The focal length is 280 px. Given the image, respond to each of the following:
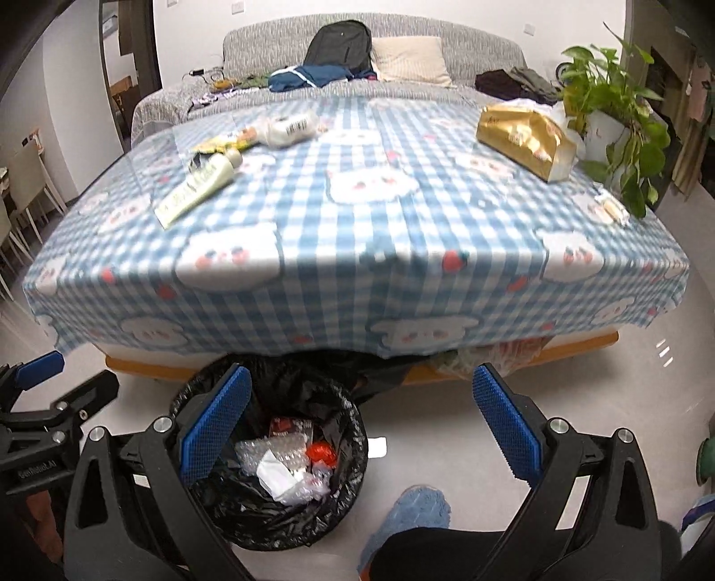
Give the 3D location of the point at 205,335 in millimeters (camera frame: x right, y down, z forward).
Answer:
(-184, 51, 278)

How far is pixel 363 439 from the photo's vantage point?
0.978 ft

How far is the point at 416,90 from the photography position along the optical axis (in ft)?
3.13

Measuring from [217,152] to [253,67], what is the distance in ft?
4.65

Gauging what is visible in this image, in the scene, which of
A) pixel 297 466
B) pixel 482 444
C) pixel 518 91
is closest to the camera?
pixel 297 466

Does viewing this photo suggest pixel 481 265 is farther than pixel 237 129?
No

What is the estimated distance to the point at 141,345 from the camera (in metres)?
0.30

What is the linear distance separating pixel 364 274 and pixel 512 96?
1.61 meters

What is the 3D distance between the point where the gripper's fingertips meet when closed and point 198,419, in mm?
81

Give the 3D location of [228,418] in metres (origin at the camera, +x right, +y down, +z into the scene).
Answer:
(-0.051, 0.048, 0.086)

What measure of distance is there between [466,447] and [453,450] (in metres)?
0.03

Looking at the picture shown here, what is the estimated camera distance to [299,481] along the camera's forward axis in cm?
39.3

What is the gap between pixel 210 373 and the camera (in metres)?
0.34

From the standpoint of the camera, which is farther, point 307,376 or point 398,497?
point 398,497

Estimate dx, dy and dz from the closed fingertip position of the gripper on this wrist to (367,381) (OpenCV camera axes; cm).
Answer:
(0.4, 11.2, 30.7)

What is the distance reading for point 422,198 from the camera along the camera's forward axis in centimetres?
26.2

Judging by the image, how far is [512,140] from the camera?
1.114 feet

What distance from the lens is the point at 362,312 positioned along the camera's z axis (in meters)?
0.27

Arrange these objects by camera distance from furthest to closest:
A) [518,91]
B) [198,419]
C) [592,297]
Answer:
[518,91], [592,297], [198,419]

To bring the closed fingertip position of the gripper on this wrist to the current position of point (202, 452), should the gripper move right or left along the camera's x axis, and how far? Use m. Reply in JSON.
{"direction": "left", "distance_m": 0.051}

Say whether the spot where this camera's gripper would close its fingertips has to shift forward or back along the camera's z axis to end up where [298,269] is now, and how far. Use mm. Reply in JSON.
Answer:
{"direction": "forward", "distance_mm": 80}

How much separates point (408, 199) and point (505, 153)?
9.82 inches

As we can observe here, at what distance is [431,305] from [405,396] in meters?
0.41

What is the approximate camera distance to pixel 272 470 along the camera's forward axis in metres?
0.41

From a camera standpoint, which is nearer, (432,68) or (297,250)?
(297,250)

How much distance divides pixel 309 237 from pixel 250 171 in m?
0.17

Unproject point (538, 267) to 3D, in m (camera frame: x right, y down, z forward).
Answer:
(0.165, -0.022, 0.224)
